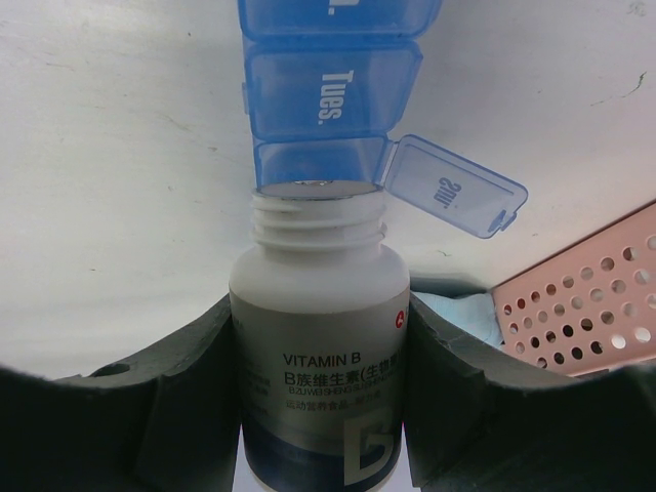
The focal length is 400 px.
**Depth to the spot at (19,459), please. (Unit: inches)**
It's about 1.6 in away.

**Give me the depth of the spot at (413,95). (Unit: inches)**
Somewhere near 5.0 in.

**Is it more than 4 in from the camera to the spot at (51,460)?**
no

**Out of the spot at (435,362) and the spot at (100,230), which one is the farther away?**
The spot at (100,230) sits farther back.

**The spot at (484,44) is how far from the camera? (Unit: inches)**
Around 4.5 in.

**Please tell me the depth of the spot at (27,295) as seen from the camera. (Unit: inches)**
8.2 in or so.

